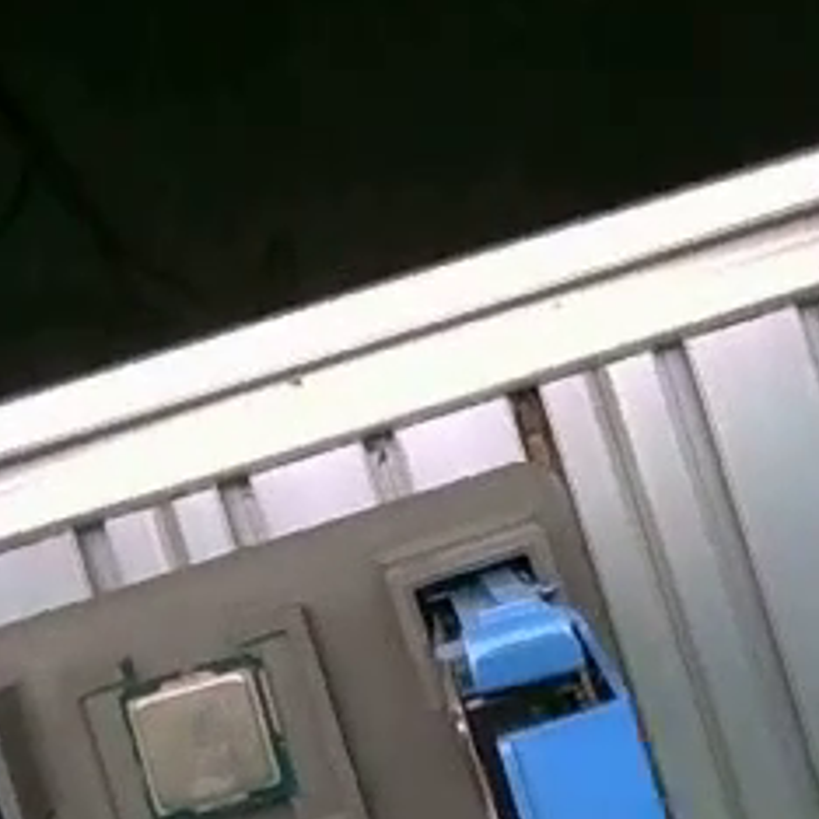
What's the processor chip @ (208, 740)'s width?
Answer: approximately 0.034 m
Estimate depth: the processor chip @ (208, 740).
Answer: approximately 0.343 m
